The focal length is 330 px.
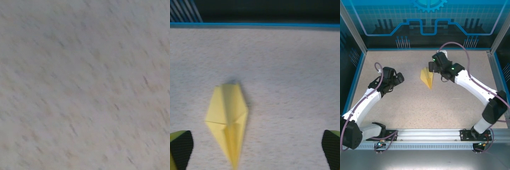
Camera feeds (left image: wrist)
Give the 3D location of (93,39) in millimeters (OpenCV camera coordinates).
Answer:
(7, -38, 273)

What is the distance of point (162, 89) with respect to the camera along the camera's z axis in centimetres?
28.3

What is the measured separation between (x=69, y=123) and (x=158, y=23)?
0.122 m

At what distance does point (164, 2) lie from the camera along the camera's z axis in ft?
0.981

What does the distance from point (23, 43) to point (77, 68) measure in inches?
1.83

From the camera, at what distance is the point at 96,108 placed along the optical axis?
0.264 m

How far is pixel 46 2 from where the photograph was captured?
0.267 meters

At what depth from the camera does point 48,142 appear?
248 millimetres

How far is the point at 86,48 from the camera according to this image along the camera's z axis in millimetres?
270

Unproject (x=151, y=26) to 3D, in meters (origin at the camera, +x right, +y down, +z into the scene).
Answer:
(0.060, -0.053, 0.291)

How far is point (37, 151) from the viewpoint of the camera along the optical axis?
245 mm

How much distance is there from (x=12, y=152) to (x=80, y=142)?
0.169 feet

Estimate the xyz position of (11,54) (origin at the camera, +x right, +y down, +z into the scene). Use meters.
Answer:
(-0.057, -0.023, 0.252)

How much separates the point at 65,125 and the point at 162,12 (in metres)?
0.136

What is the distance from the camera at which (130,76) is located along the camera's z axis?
27.7cm

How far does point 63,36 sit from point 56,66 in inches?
1.03

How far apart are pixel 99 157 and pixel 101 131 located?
0.068 ft

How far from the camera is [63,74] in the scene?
0.261 metres
